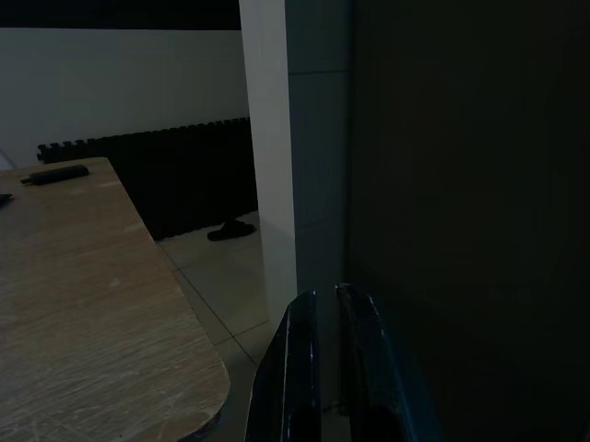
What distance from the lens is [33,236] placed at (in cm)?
39.2

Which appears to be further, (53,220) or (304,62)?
(304,62)

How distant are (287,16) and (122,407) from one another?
0.590 m

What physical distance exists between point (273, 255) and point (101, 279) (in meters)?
0.556

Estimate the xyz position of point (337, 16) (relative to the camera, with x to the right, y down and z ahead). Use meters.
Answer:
(0.073, -0.352, 0.641)

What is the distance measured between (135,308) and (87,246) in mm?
139

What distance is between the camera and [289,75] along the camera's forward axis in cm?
62.7

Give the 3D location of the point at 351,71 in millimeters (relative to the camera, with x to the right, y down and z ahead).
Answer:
(105, -275, 693)

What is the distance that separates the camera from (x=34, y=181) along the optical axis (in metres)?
0.566

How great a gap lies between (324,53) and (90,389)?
613 mm

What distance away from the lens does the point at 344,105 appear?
71.0 cm

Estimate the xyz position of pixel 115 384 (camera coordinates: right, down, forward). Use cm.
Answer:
(-9.9, 9.2, 20.0)

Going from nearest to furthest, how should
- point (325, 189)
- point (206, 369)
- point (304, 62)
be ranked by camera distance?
point (206, 369)
point (304, 62)
point (325, 189)

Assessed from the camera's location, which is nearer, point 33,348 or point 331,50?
point 33,348

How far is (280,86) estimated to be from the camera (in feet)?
2.119

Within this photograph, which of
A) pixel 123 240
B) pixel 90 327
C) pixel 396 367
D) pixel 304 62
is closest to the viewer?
pixel 396 367

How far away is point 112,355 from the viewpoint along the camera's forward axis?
0.725 ft

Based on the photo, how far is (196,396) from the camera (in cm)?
19.0

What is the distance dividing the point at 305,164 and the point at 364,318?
637 mm

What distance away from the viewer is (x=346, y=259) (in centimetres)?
84.0

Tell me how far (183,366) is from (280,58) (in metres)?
0.548

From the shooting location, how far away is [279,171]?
0.726 metres

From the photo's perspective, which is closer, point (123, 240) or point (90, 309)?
point (90, 309)
